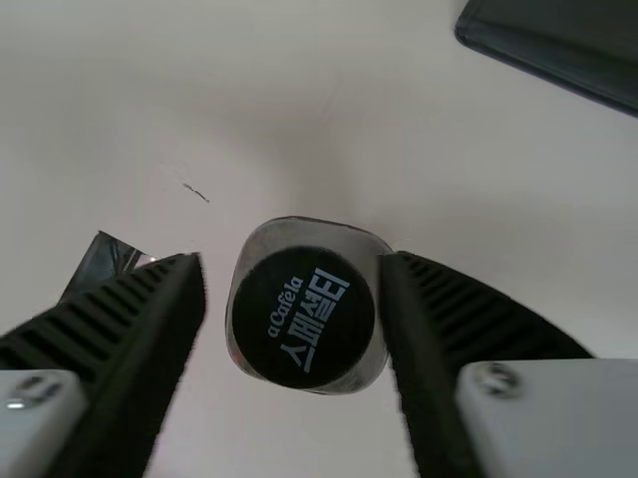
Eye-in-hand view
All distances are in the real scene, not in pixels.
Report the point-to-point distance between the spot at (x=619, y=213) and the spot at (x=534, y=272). 0.072 m
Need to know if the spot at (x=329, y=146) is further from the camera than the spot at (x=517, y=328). yes
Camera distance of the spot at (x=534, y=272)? 0.263 m
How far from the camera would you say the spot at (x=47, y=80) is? 0.290 m
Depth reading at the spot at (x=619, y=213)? 0.266 m
